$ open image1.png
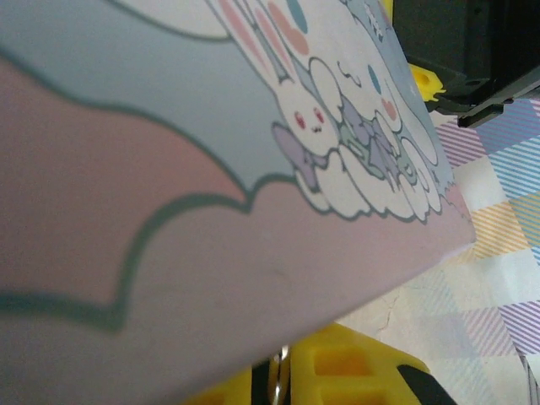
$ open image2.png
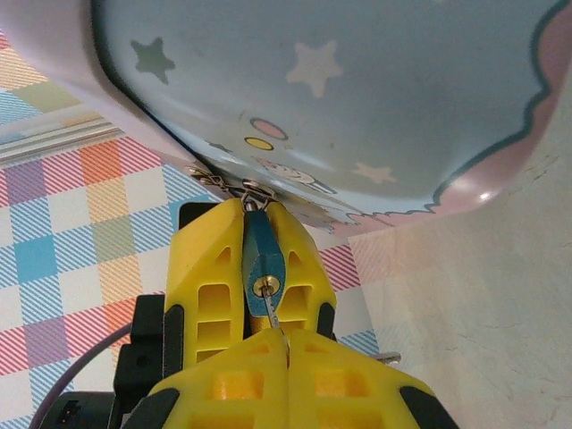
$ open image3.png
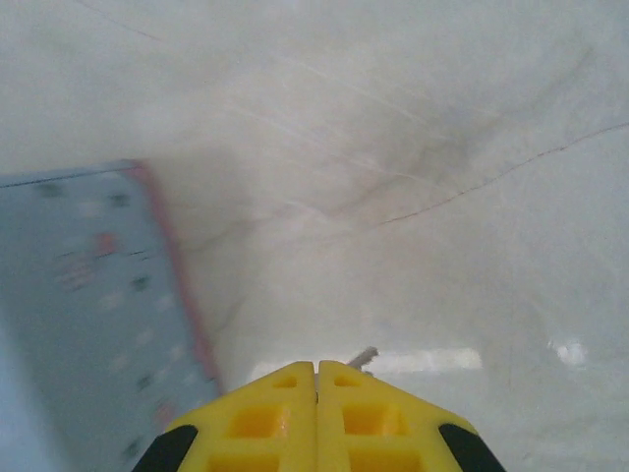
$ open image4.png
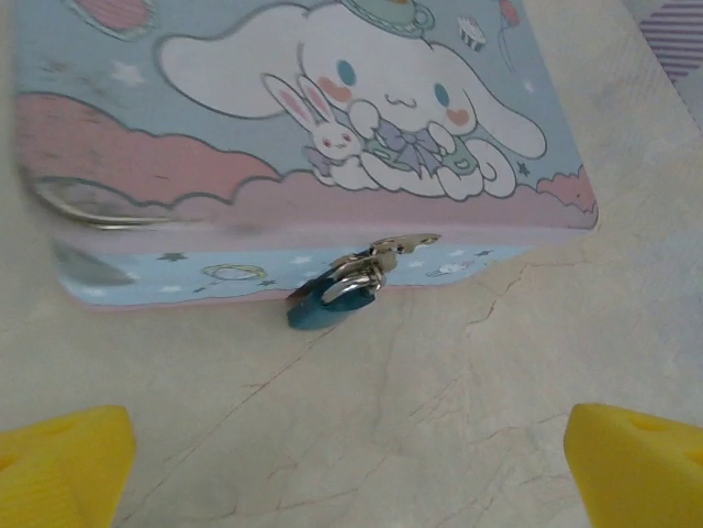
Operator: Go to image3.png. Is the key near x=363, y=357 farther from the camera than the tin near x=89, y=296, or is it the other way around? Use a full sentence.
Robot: Depth comparison of the key near x=363, y=357 and the tin near x=89, y=296: the farther is the key.
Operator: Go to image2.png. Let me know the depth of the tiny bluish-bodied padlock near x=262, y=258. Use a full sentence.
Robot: As far as I can tell, the tiny bluish-bodied padlock near x=262, y=258 is 10.1 cm from the camera.
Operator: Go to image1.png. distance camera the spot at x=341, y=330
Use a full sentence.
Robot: The distance from the camera to the spot at x=341, y=330 is 7.7 cm.
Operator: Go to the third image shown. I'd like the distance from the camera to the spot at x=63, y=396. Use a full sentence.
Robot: As far as I can tell, the spot at x=63, y=396 is 10.3 cm from the camera.
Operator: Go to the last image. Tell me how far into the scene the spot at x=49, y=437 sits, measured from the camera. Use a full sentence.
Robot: The distance from the camera to the spot at x=49, y=437 comes out to 7.4 cm.
